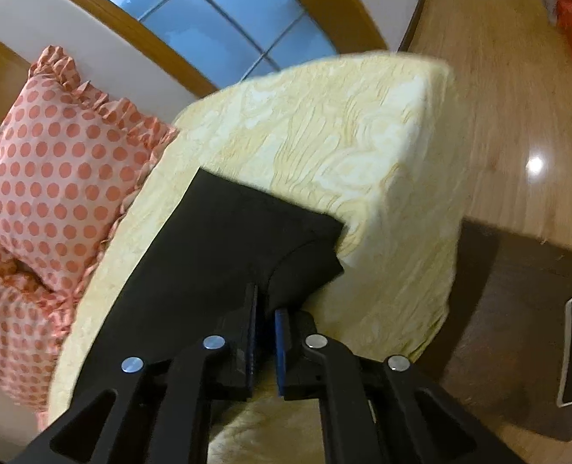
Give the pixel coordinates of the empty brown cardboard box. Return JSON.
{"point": null}
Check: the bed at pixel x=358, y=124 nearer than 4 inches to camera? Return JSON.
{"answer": false}
